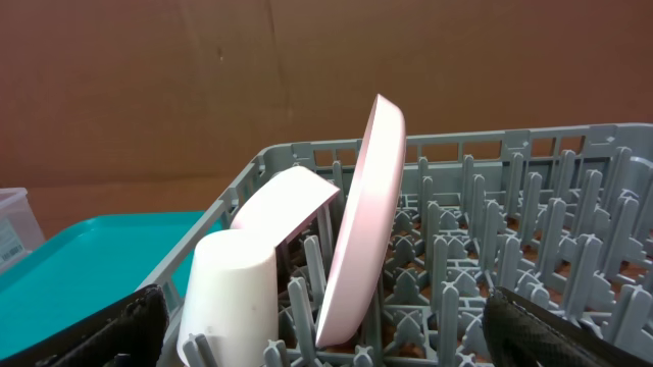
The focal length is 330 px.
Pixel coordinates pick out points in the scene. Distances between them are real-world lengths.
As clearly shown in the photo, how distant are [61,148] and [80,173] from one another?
64 millimetres

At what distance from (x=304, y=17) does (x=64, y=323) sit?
50.4cm

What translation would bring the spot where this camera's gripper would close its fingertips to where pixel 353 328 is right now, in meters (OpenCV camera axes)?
(0.016, 0.042, 0.078)

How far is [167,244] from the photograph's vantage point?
18.30 inches

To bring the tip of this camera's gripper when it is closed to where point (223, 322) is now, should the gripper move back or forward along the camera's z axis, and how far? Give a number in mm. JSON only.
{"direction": "forward", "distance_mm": 124}

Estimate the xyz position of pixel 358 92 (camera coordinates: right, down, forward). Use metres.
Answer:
(0.059, -0.151, 0.554)

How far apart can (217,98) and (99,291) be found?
14.06 inches

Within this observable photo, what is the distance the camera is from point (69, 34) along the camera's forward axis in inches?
23.21

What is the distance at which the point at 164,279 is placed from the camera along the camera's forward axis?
0.826 ft

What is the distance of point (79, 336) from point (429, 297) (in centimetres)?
30.1

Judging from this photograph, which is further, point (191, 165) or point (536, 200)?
point (191, 165)

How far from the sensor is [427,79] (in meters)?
0.529

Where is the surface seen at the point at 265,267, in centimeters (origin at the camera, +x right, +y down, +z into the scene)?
(-4.0, 5.9, 23.1)

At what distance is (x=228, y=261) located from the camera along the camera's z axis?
8.83 inches

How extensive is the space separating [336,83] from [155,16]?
1.057ft

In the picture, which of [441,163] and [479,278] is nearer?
[479,278]

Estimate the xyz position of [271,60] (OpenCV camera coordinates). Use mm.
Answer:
(-86, -204, 553)

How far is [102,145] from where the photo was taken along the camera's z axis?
68.8cm

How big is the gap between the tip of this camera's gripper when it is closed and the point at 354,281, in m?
0.068

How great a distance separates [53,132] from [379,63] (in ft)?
2.252

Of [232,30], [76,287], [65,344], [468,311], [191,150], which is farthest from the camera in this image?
[191,150]

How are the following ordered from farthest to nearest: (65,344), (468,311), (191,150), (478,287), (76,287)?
(191,150)
(76,287)
(478,287)
(468,311)
(65,344)

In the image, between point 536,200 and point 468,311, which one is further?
point 536,200

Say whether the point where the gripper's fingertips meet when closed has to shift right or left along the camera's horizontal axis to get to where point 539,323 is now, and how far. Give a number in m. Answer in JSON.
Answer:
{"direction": "right", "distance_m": 0.047}

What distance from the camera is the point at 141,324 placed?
0.082 m

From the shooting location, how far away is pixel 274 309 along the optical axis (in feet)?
0.802

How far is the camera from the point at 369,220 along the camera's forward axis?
6.19 inches
